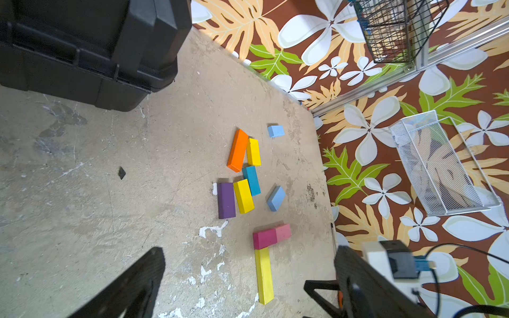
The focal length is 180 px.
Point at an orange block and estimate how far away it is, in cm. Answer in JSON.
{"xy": [236, 160], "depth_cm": 36.7}
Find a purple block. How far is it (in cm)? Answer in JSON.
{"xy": [225, 188], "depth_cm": 33.0}
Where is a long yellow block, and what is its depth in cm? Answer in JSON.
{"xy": [253, 148], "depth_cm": 41.7}
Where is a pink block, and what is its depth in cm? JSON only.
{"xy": [264, 239], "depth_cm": 37.0}
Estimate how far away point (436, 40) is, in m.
0.55
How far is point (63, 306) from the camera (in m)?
0.17
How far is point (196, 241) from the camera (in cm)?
28.2
